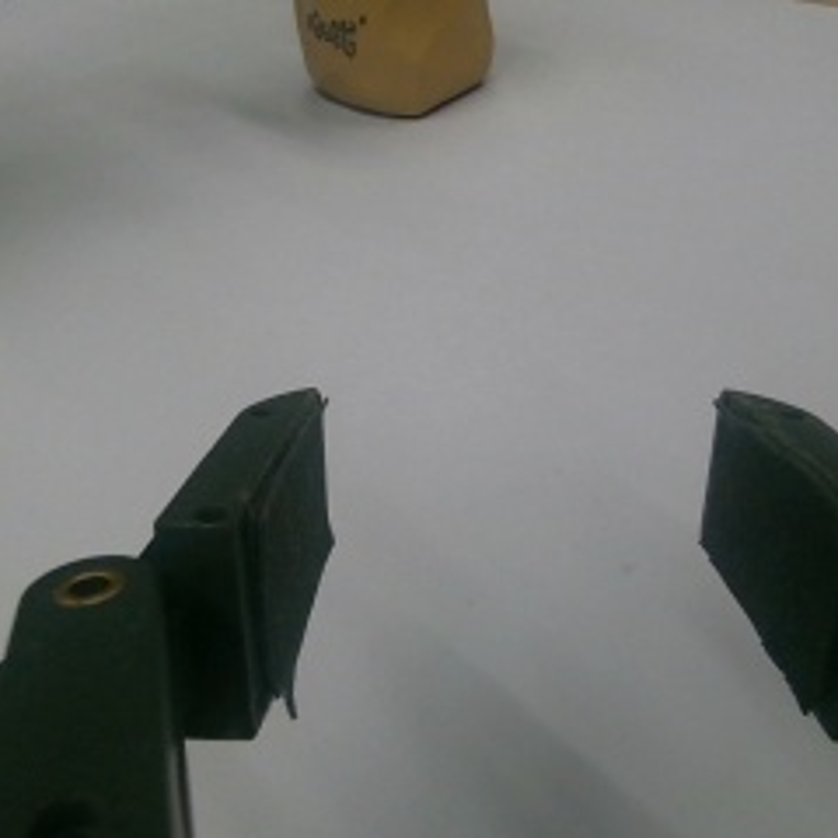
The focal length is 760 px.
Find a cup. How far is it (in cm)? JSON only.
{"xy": [392, 54], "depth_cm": 29.1}
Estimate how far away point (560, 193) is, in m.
0.260
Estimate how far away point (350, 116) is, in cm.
31.7
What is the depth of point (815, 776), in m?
0.124
